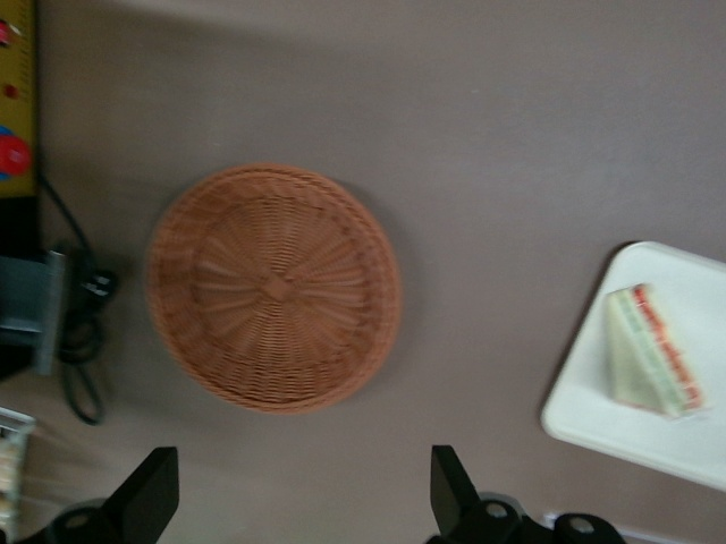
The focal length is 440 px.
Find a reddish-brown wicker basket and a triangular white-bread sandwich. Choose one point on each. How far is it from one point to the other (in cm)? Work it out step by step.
Reddish-brown wicker basket: at (276, 283), depth ≈ 52.6 cm
Triangular white-bread sandwich: at (653, 379), depth ≈ 47.6 cm
Difference across the image ≈ 43.3 cm
Depth difference = 52.6 - 47.6 = 5.0 cm
Total distance = √(difference across the image² + depth difference²) = √(43.3² + 5.0²) = 43.6 cm
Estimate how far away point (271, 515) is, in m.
0.627
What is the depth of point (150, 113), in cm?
50.9
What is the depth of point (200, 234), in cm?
51.8
